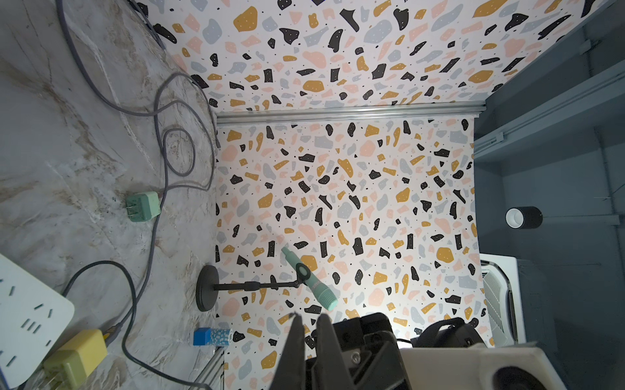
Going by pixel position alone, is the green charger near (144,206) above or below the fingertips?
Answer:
Above
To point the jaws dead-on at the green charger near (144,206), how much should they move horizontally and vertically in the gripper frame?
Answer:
Left: 0.266 meters, then down: 0.077 meters
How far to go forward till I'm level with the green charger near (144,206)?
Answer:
0.253 meters
